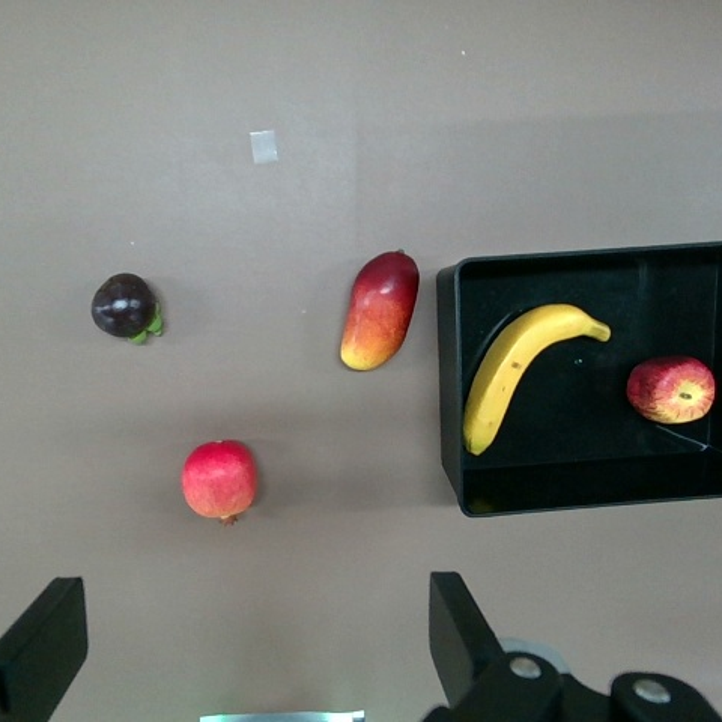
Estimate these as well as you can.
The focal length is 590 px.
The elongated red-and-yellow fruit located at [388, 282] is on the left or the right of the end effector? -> right
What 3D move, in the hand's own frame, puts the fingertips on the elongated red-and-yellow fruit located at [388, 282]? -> right 9.6 cm, up 10.9 cm, forward 40.2 cm
